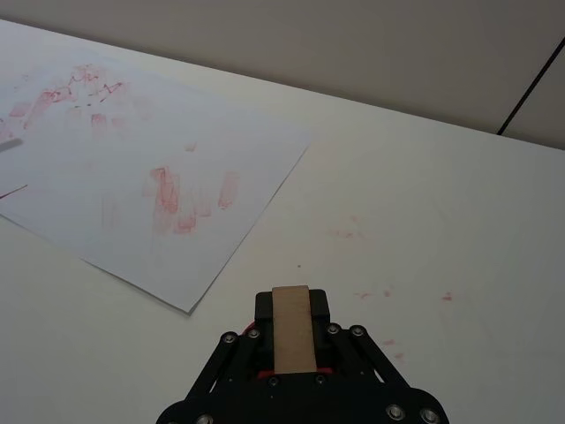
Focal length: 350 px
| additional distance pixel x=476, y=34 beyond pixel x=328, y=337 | 172 millimeters |
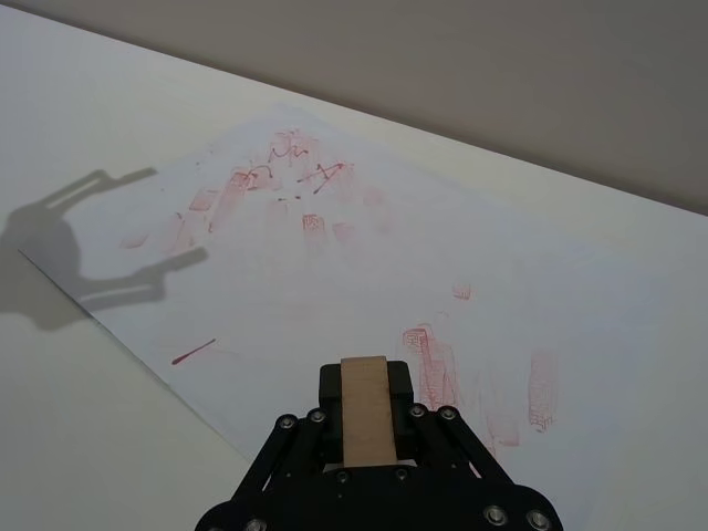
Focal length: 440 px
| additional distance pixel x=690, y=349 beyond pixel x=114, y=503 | 53 millimeters |
